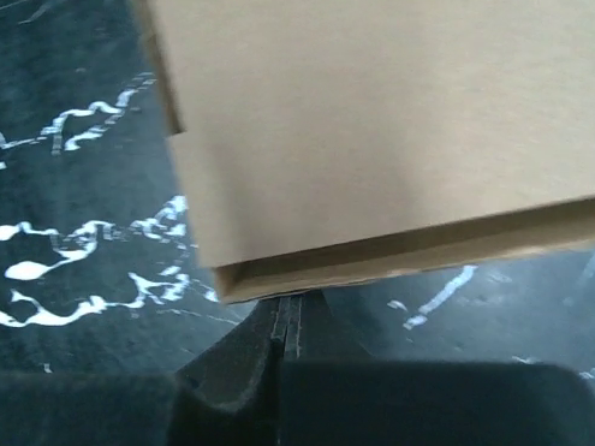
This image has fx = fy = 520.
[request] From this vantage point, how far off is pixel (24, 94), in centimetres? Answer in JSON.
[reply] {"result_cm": 17.1}
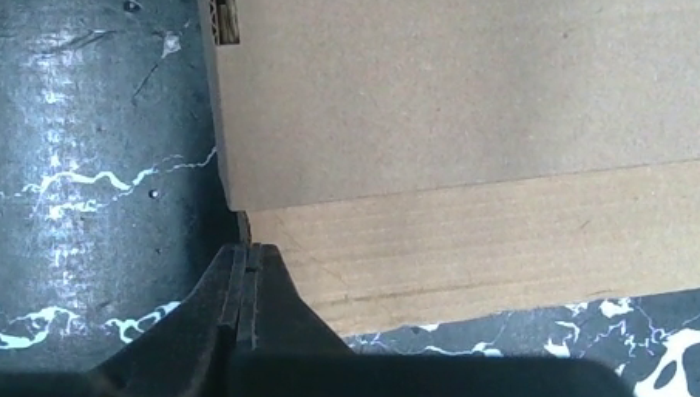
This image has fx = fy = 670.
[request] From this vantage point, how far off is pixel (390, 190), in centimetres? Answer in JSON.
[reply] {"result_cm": 12.8}
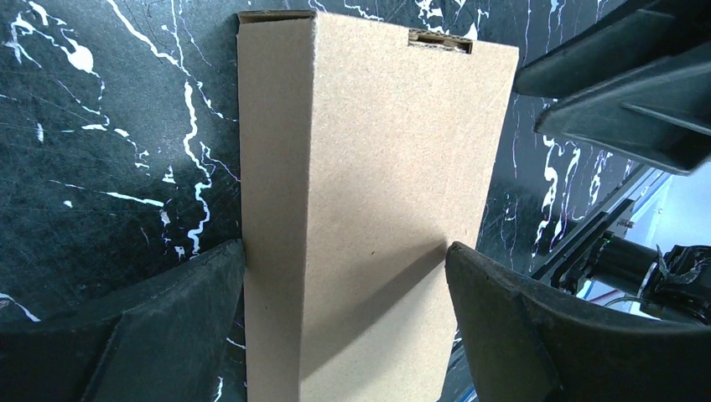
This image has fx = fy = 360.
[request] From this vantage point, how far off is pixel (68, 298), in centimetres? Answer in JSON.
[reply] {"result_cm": 11.8}
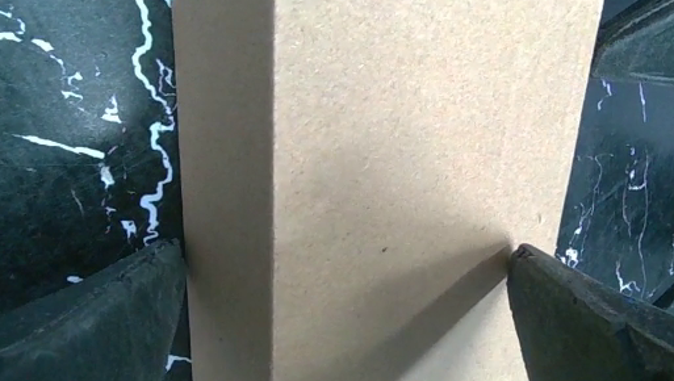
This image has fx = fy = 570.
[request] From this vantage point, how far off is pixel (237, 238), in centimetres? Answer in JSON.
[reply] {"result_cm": 11.8}
